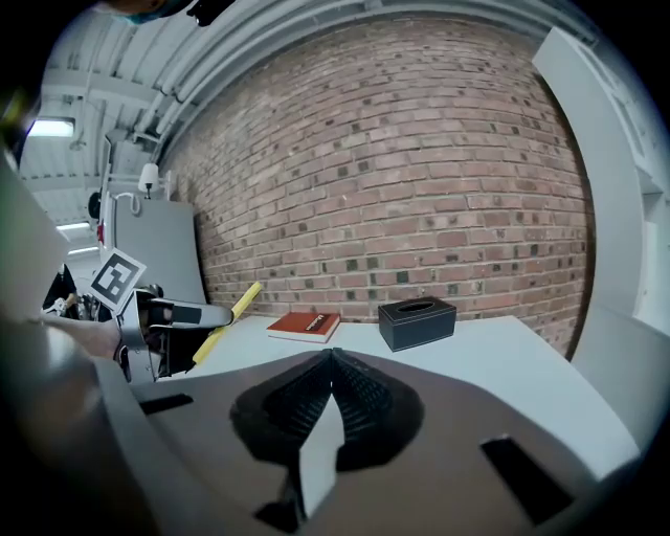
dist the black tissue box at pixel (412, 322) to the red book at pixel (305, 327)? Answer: ~35.3 centimeters
